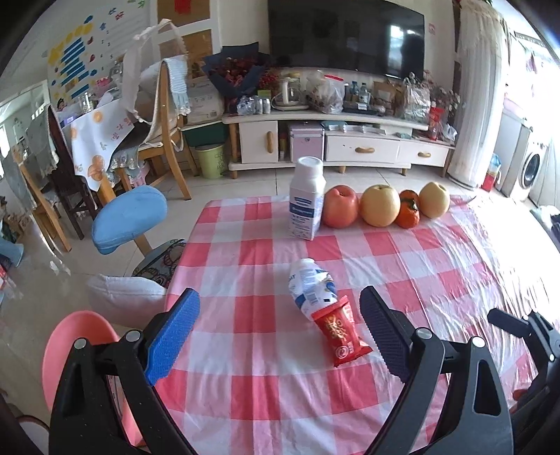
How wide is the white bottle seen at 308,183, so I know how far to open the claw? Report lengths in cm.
5.1 cm
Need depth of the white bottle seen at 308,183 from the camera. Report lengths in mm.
301 mm
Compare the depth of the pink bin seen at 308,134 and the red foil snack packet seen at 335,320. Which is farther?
the pink bin
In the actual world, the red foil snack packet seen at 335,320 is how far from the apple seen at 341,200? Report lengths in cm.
20.4 cm
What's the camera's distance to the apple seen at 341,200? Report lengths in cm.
35.3 cm
